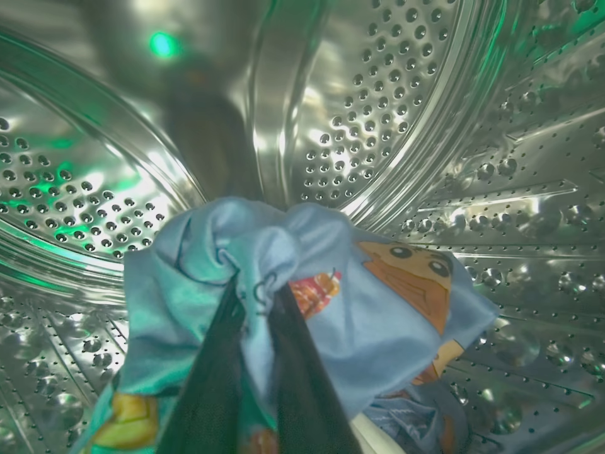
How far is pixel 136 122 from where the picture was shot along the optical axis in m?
0.240

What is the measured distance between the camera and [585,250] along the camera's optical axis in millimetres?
206

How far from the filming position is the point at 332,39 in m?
0.241

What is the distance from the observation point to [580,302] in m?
0.205

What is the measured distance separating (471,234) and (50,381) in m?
0.353

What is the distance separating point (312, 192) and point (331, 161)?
0.114 feet

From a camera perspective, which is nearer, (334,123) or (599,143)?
(599,143)

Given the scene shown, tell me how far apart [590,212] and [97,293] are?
0.395 m

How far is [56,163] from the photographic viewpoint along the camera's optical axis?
0.789ft

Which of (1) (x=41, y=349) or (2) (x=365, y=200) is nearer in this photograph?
(1) (x=41, y=349)

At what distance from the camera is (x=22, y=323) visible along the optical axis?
0.759ft

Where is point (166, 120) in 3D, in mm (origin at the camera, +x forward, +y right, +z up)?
(241, -112, 88)

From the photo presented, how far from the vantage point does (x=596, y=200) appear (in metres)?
0.203

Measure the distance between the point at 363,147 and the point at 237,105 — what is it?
121 millimetres

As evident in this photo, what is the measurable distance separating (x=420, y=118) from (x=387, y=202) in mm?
83

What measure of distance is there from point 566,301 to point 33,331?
39.4 cm

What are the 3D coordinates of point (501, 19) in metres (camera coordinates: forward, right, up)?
(0.233, 0.145, 0.151)

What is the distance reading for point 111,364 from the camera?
0.247 metres

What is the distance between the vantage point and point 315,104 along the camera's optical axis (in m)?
0.268

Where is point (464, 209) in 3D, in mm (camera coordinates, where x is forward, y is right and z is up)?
(277, 135, 15)
